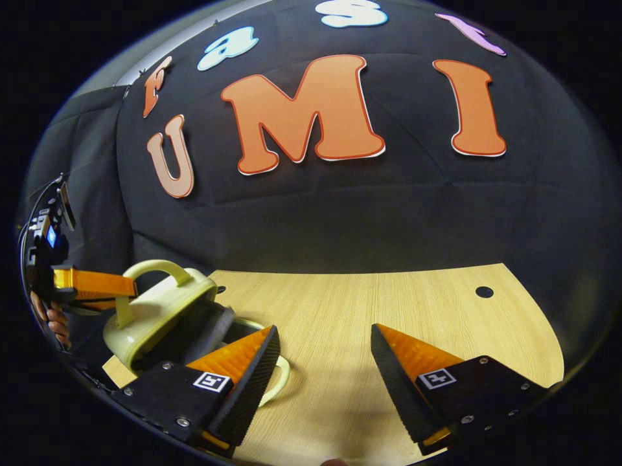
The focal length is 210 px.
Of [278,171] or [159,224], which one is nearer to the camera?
[278,171]

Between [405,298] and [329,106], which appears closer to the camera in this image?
[329,106]

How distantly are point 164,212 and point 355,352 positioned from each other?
0.801 metres

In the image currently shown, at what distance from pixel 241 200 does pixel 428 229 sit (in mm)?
494

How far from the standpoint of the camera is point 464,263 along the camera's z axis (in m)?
0.478

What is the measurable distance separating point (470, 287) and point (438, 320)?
0.163 metres

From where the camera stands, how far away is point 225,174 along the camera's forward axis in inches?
20.01

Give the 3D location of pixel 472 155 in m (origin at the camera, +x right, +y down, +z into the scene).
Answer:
(0.354, -0.202, 0.327)

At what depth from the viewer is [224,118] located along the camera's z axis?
0.428 meters

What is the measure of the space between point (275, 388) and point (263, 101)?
25.31 inches

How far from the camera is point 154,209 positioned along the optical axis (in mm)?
656

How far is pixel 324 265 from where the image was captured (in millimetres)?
605

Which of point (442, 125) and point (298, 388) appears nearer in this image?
point (298, 388)

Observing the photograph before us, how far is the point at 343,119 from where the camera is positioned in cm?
36.8

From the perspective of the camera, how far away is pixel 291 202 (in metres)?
0.510

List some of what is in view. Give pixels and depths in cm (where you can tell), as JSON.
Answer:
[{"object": "suitcase", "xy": [160, 317]}, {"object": "bench", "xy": [396, 304], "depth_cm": 44.7}]

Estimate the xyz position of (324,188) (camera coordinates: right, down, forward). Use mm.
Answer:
(31, -117, 467)

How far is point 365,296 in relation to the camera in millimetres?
506
